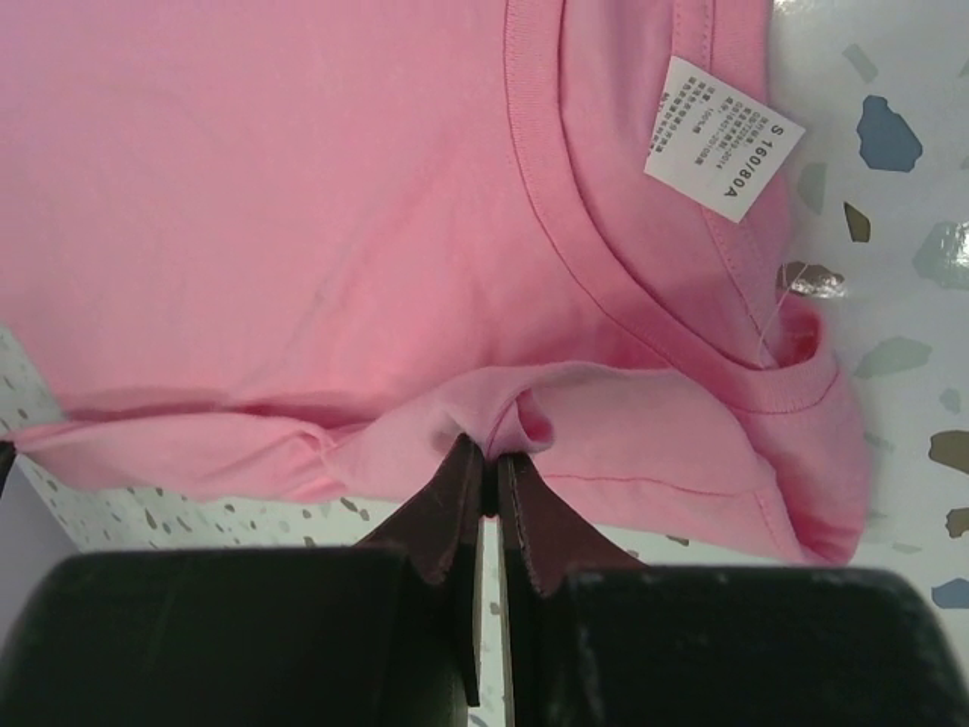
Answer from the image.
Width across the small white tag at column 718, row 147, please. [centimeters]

~3.8 cm

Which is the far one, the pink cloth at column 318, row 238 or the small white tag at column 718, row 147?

The pink cloth

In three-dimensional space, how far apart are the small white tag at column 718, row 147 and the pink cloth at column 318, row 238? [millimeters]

~179 mm

